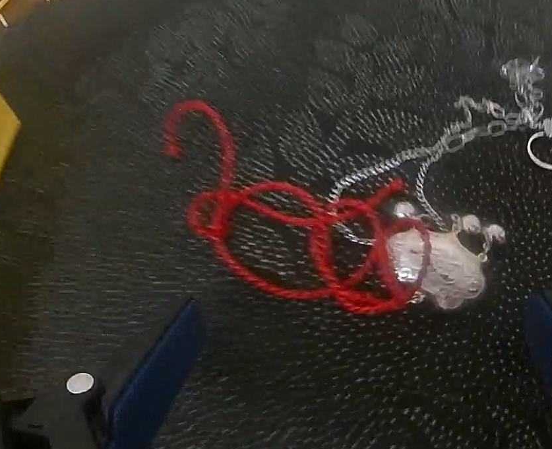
- Euclidean pixel <106, 238>–the dark counter at <360, 415>: 12 cm
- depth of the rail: no rail in view
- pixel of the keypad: not in view
- depth reading for pixel <441, 383>: 11 cm
- pixel <305, 174> depth value: 15 cm
- greater camera distance (pixel <144, 356>, the silver pendant): the silver pendant
